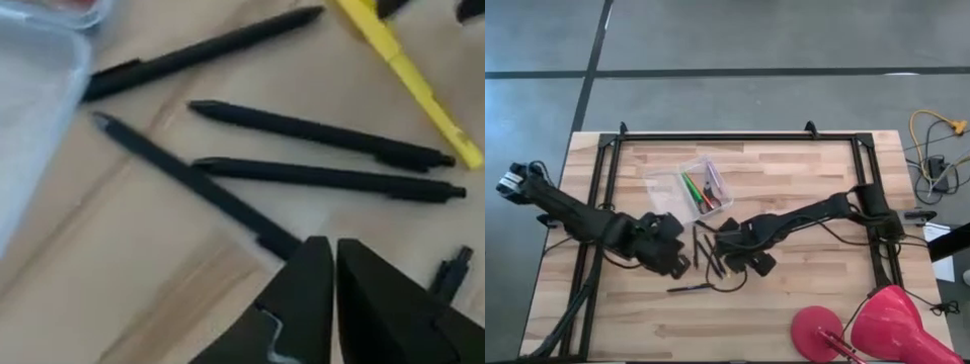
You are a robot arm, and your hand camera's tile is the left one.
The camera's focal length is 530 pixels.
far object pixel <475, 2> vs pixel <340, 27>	pixel <340, 27>
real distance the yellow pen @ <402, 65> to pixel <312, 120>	0.07 m
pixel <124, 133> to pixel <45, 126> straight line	0.04 m
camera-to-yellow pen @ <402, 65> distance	0.32 m
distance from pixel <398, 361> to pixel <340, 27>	0.30 m
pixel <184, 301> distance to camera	0.29 m
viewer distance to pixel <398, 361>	0.06 m
